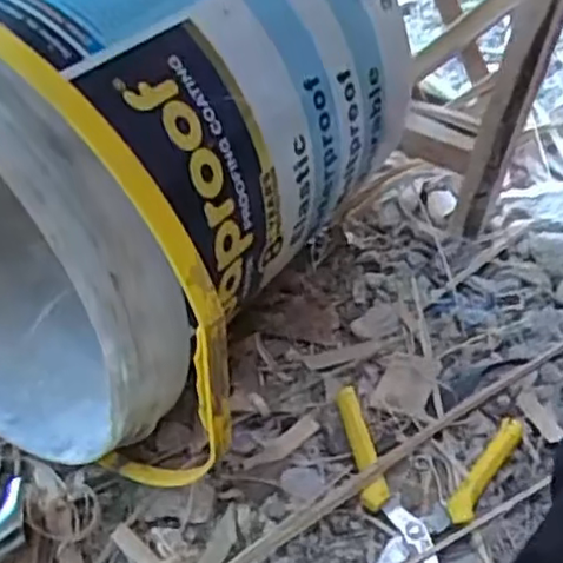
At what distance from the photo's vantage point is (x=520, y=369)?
0.635 metres

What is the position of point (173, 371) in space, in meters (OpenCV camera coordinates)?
(-0.064, 0.054, 0.461)

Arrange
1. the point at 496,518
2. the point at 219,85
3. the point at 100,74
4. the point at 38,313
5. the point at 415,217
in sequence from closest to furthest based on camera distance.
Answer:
1. the point at 100,74
2. the point at 219,85
3. the point at 496,518
4. the point at 38,313
5. the point at 415,217

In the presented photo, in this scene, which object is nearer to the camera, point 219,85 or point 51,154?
point 51,154

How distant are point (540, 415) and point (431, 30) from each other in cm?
65.5

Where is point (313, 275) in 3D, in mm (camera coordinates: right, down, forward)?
(29, -4, 714)

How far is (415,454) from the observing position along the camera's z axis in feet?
1.876

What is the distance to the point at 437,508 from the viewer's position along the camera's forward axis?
0.539 metres

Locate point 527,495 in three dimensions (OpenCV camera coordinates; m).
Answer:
(0.175, 0.153, 0.556)

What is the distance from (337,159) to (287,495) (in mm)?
241

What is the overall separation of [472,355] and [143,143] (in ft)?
1.117

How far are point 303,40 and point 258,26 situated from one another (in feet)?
0.123

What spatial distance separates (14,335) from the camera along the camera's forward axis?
62.8 cm

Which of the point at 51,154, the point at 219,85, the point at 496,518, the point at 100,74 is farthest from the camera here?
the point at 496,518

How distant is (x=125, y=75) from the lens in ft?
1.420

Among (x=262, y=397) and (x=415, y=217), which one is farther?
(x=415, y=217)

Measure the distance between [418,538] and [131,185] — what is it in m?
0.315

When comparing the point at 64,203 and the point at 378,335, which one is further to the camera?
the point at 378,335

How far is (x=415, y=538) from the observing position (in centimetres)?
51.8

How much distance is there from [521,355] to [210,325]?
1.197 ft

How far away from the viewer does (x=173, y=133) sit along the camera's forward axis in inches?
17.55

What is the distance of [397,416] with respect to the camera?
58.9cm

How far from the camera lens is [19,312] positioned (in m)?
0.636
